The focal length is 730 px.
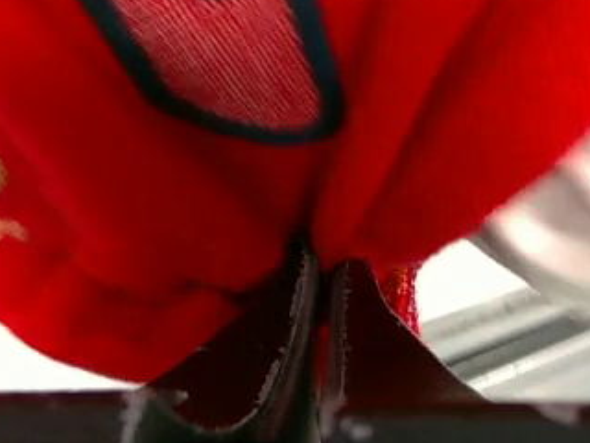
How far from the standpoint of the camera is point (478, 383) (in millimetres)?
367

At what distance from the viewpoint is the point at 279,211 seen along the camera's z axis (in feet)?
0.45

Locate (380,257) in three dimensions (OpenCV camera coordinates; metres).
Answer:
(0.016, 0.007, 0.135)

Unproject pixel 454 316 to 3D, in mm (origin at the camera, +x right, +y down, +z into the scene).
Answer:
(78, 46, 353)

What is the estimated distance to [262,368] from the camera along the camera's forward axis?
0.09m

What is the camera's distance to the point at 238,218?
136 millimetres

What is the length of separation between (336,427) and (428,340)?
1.071 ft

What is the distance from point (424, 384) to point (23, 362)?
246mm

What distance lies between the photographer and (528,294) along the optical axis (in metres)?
0.37

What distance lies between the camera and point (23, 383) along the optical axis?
0.962 ft

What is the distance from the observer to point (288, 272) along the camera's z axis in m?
0.12

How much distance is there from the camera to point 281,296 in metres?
0.11

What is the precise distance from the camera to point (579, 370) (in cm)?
38.8

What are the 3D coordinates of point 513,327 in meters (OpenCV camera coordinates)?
(0.112, 0.054, 0.367)
